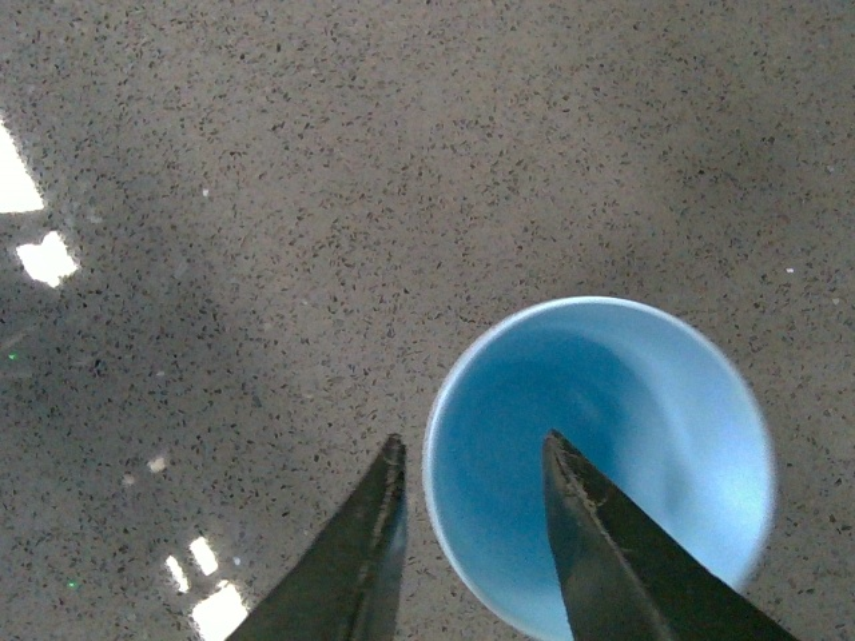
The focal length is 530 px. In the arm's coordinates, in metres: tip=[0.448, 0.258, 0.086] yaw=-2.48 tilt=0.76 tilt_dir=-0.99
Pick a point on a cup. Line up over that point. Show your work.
Cup: pixel (663, 457)
Spot straight below the gripper: (446, 447)
Gap right in the picture ≈ 0.068 m
Gap up in the picture ≈ -0.002 m
Picture right, in the arm's axes = (cos(yaw), sin(yaw)) = (cos(-2.48), sin(-2.48)) = (-0.789, -0.614)
Picture up, in the arm's axes = (-sin(yaw), cos(yaw)) = (0.614, -0.789)
Move = gap right × picture right + gap up × picture up = 0.068 × (-0.789, -0.614) + (-0.002) × (0.614, -0.789) = (-0.055, -0.040) m
Target = tip + move = (0.448, 0.258) + (-0.055, -0.040) = (0.393, 0.218) m
Distance to move = √((-0.055)² + (-0.040)²) = 0.068 m
Lined up already (within 0.02 m)? 0.068 ≥ 0.02, so no
